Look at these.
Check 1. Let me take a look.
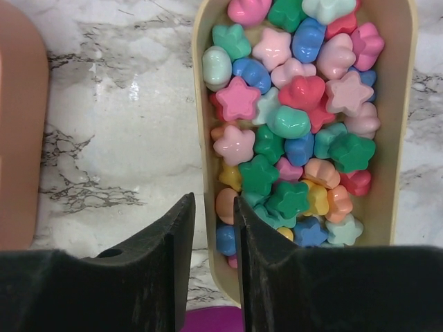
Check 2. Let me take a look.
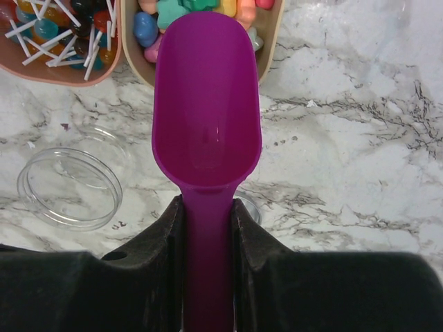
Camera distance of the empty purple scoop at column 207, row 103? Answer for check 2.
15.9 centimeters

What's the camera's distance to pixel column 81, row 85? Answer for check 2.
19.6 centimeters

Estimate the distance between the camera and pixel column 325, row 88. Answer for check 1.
14.3 centimeters

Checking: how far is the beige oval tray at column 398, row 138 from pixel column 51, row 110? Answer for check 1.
21.1 centimeters

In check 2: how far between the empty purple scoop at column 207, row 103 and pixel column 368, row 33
15.7 centimeters

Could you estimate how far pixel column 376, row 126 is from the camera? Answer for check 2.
26.5 centimeters

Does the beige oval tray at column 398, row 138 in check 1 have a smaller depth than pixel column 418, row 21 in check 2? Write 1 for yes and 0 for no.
1

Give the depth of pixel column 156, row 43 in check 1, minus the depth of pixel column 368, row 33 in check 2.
-5.0 centimeters

